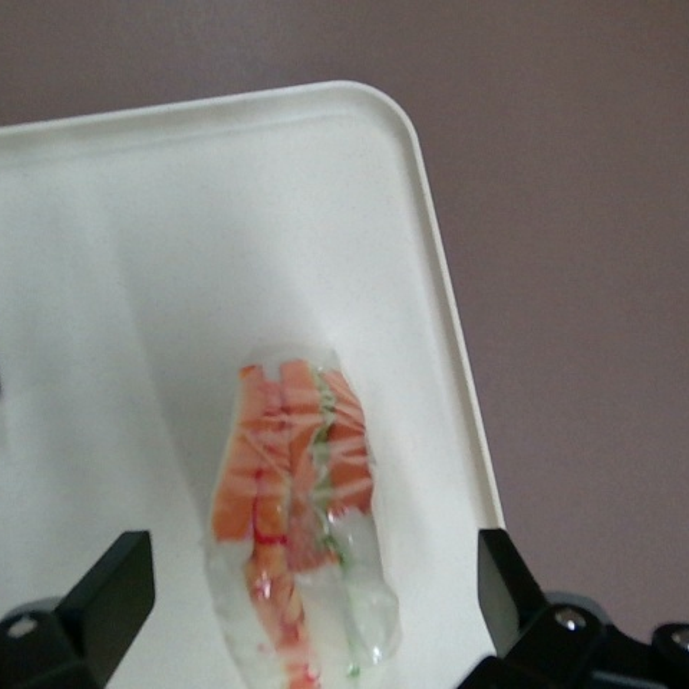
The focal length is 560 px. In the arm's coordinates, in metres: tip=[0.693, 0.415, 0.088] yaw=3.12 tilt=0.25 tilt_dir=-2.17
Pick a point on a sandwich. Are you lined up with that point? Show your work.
Sandwich: pixel (299, 503)
Spot straight below the gripper: (315, 518)
Gap right in the image ≈ -0.005 m
Gap up in the image ≈ 0.005 m
Image right, in the arm's axes = (cos(yaw), sin(yaw)) = (cos(3.12), sin(3.12)) = (-1.000, 0.022)
Image up, in the arm's axes = (-sin(yaw), cos(yaw)) = (-0.022, -1.000)
Move = gap right × image right + gap up × image up = -0.005 × (-1.000, 0.022) + 0.005 × (-0.022, -1.000) = (0.005, -0.005) m
Target = tip + move = (0.693, 0.415) + (0.005, -0.005) = (0.698, 0.410) m
Length of the move = √(0.005² + (-0.005)²) = 0.007 m
Lined up (within 0.02 m)? 0.007 < 0.02, so yes
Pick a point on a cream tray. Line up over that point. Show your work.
Cream tray: pixel (177, 216)
Spot straight below the gripper: (315, 518)
Gap right in the image ≈ -0.056 m
Gap up in the image ≈ 0.120 m
Image right, in the arm's axes = (cos(yaw), sin(yaw)) = (cos(3.12), sin(3.12)) = (-1.000, 0.022)
Image up, in the arm's axes = (-sin(yaw), cos(yaw)) = (-0.022, -1.000)
Move = gap right × image right + gap up × image up = -0.056 × (-1.000, 0.022) + 0.120 × (-0.022, -1.000) = (0.053, -0.121) m
Target = tip + move = (0.693, 0.415) + (0.053, -0.121) = (0.746, 0.294) m
Length of the move = √(0.053² + (-0.121)²) = 0.132 m
Lined up before moving (within 0.02 m)? 0.132 ≥ 0.02, so no
